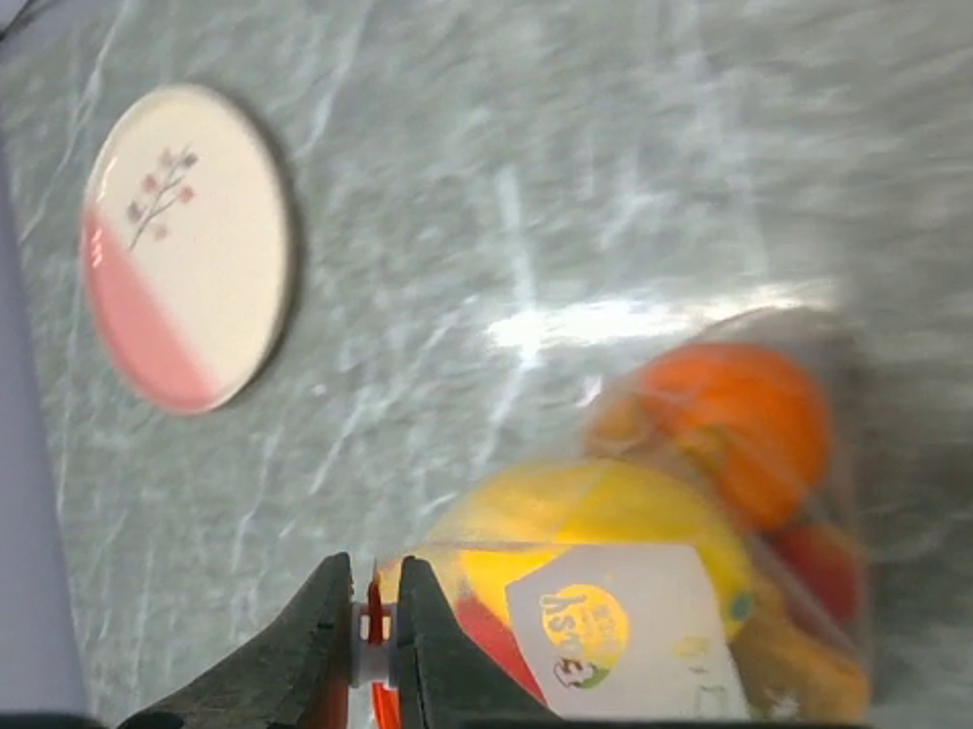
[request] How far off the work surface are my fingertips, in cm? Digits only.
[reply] 25.8
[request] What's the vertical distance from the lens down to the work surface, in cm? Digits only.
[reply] 37.0
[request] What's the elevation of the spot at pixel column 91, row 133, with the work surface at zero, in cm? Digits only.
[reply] 0.0
